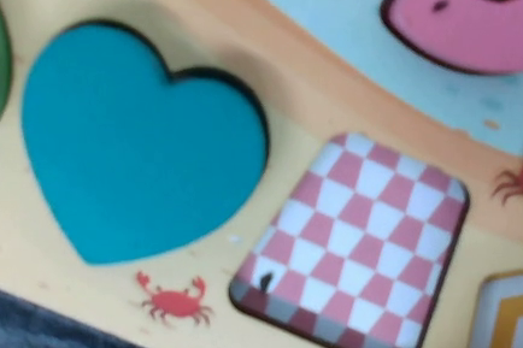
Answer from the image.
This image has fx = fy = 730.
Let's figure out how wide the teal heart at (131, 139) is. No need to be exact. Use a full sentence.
The true width of the teal heart at (131, 139) is 3 cm.

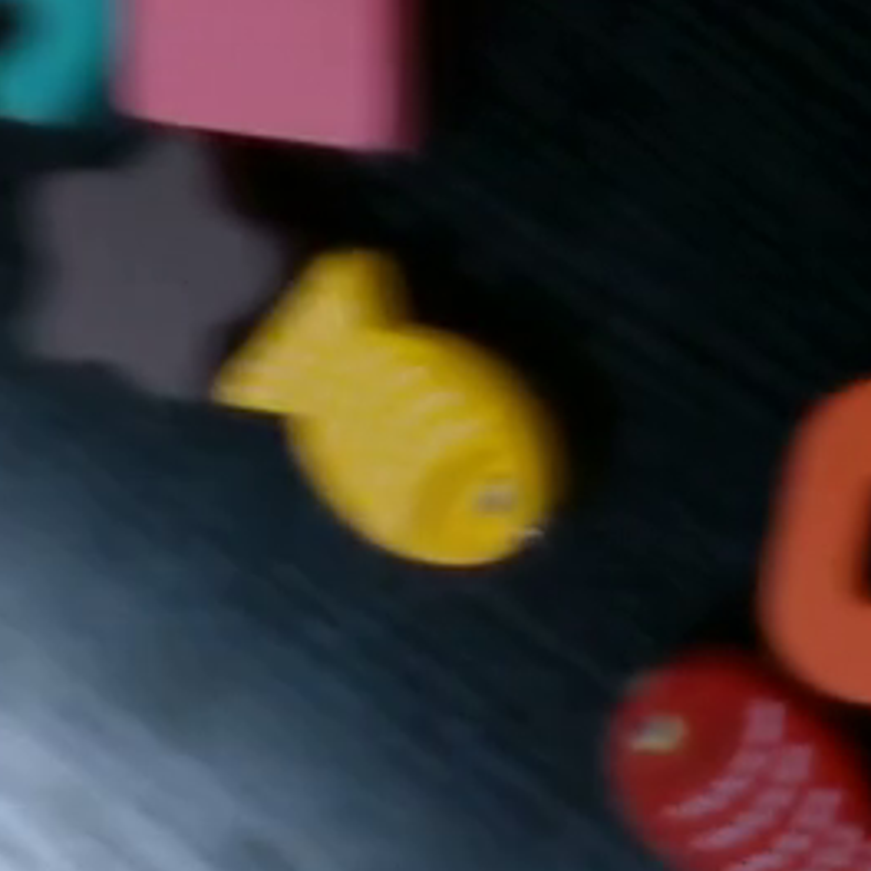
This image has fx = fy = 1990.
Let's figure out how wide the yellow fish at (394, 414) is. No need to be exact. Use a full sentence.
The true width of the yellow fish at (394, 414) is 3 cm.

